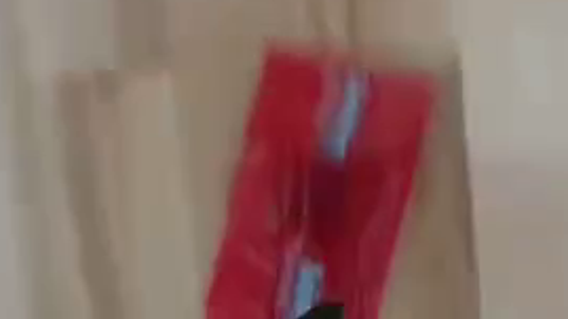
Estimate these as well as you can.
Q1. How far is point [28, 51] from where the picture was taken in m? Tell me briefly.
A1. The range from the camera to point [28, 51] is 0.216 m.

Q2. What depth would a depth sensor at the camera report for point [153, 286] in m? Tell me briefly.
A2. The depth of point [153, 286] is 0.213 m.

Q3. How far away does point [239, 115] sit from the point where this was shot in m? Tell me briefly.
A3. The z-distance from the camera to point [239, 115] is 0.205 m.

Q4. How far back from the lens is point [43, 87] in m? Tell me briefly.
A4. The camera depth at point [43, 87] is 0.216 m.

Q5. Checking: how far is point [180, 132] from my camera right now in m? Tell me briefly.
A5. Point [180, 132] is at a depth of 0.209 m.

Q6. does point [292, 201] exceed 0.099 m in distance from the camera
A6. Yep

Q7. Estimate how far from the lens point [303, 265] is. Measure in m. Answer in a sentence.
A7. From where the picture was taken, point [303, 265] is about 0.197 m away.

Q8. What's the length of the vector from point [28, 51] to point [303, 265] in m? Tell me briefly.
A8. The distance of point [28, 51] from point [303, 265] is about 0.101 m.

